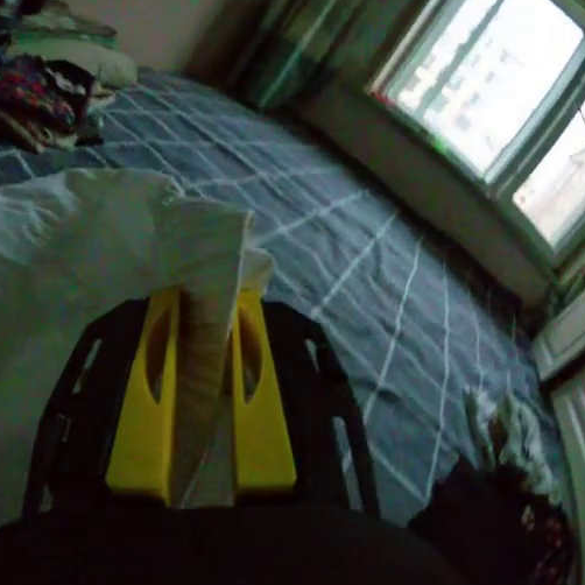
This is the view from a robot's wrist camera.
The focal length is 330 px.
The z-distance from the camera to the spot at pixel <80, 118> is 54.8 cm.
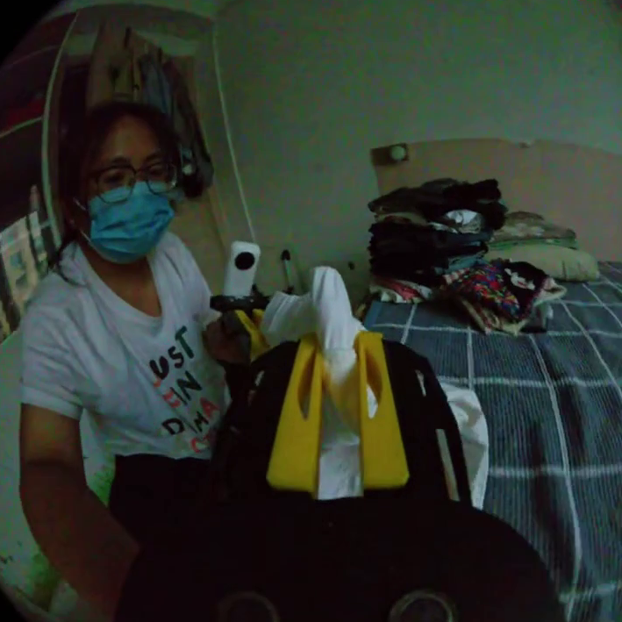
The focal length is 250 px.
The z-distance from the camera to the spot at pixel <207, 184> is 148.0 cm.
